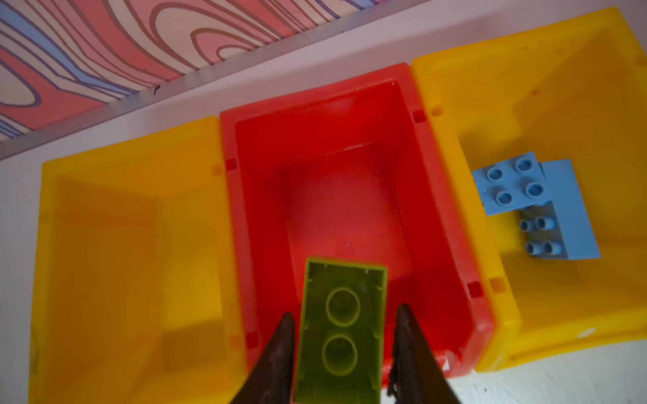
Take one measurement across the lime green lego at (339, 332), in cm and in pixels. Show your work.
True size ≈ 3.0 cm
Edges: (299, 329), (383, 337)
Apparent size = √((383 − 299)² + (337 − 329)²) = 84 px
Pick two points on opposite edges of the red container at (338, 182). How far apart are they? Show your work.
True size ≈ 11.8 cm
Edges: (238, 271), (455, 212)
Apparent size = √((455 − 238)² + (271 − 212)²) = 225 px
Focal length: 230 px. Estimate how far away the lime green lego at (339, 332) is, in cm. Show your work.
Depth = focal length × true size / apparent size = 230 × 3.0 / 84 = 8.2 cm
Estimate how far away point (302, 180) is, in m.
0.206
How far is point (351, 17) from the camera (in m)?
0.260
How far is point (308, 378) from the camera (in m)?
0.081
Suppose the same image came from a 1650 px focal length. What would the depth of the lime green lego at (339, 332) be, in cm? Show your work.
Depth = focal length × true size / apparent size = 1650 × 3.0 / 84 = 58.9 cm
